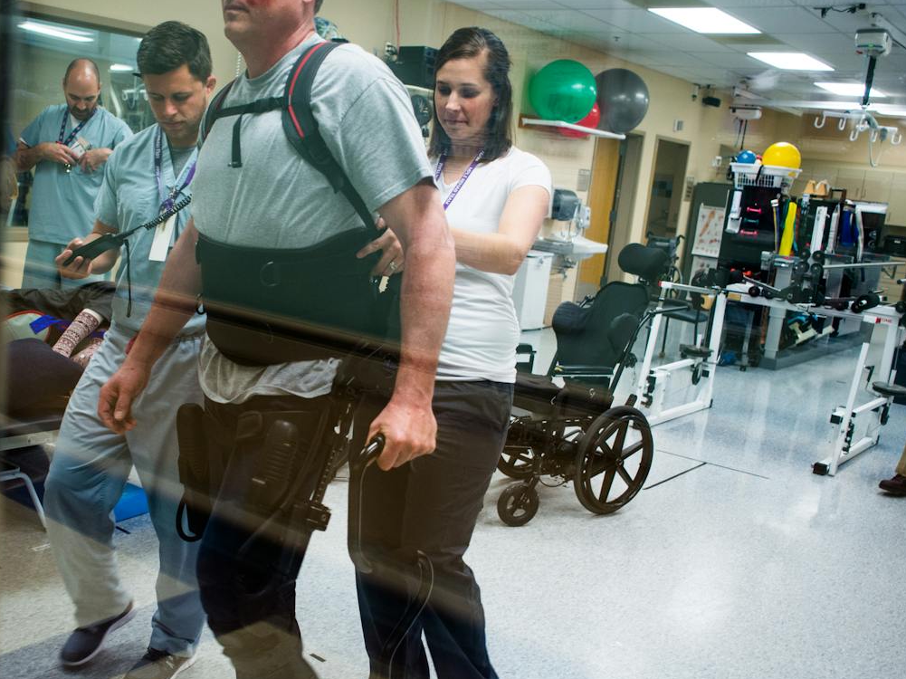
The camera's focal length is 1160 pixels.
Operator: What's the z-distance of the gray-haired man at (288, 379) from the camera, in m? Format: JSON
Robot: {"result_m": 2.191}
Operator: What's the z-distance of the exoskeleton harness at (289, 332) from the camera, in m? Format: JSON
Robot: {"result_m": 2.151}
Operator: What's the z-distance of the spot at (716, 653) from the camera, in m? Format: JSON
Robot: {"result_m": 3.071}
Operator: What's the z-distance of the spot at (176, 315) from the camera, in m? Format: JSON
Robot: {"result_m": 2.360}
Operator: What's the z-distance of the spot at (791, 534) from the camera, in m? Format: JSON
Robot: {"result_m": 3.416}
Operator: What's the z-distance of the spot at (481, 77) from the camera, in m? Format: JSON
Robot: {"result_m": 1.956}
